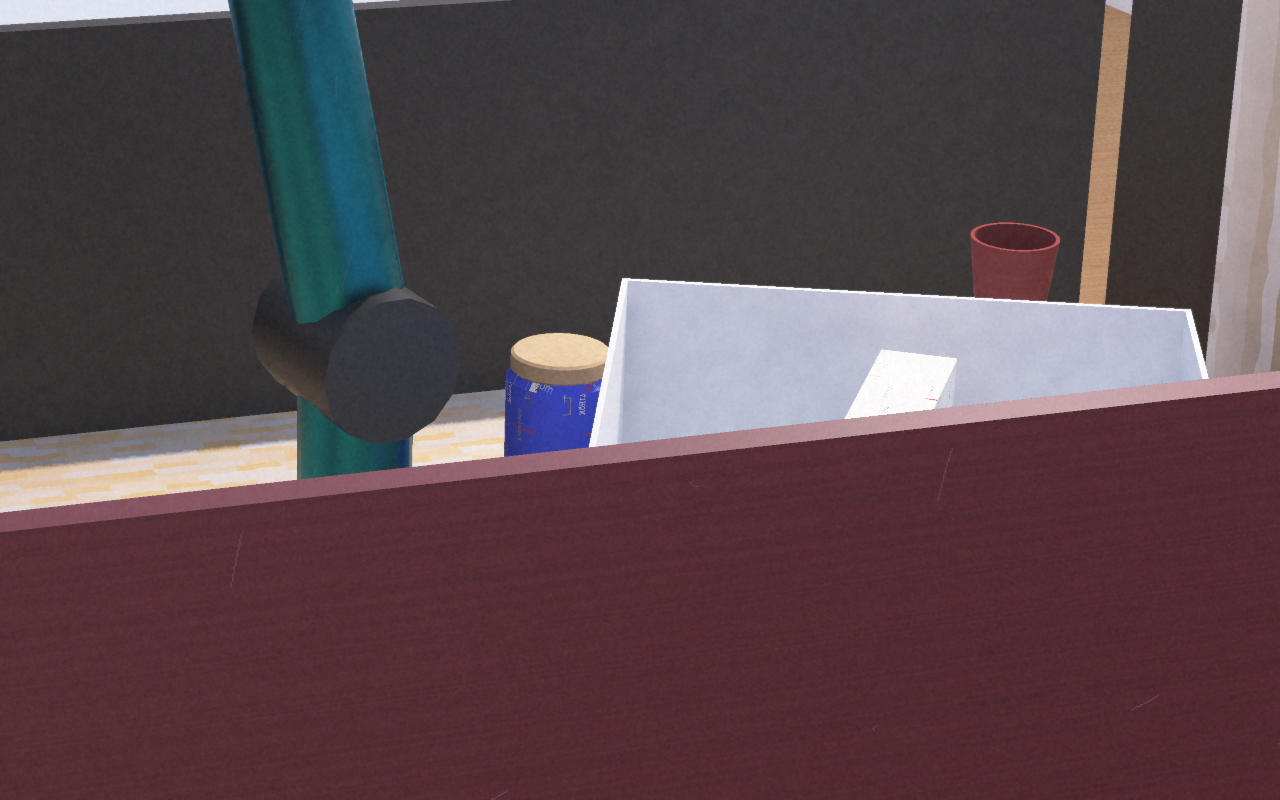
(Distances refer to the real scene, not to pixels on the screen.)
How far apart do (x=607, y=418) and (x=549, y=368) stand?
8.04 inches

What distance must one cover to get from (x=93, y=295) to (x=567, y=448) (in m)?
0.435

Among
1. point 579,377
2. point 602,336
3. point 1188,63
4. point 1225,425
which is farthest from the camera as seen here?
point 1188,63

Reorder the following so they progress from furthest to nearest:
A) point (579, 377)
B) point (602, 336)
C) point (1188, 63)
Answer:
point (1188, 63) → point (602, 336) → point (579, 377)

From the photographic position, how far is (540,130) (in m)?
2.768

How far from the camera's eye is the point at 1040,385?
244.9cm

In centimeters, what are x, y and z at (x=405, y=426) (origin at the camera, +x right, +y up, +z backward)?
(-16.4, -1.9, -242.0)

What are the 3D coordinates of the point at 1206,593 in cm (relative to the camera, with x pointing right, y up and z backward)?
(27.1, -9.2, -165.2)

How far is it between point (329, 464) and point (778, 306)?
33.6cm

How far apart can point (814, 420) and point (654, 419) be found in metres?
0.114

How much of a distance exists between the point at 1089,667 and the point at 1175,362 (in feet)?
2.709

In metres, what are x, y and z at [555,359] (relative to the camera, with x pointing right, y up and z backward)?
(-0.061, 0.029, -2.480)

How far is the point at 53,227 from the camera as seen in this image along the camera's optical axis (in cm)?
264.8

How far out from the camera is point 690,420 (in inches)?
97.43

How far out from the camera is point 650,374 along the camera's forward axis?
2464mm

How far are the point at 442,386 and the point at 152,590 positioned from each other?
38.69 inches

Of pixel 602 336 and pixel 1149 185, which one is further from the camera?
pixel 1149 185

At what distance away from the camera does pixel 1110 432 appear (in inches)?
62.91

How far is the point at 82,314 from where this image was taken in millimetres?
2682

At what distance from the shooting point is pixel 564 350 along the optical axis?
2498 mm

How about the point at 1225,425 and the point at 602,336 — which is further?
the point at 602,336

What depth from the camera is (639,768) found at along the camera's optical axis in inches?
61.79

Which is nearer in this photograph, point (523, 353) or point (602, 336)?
point (523, 353)
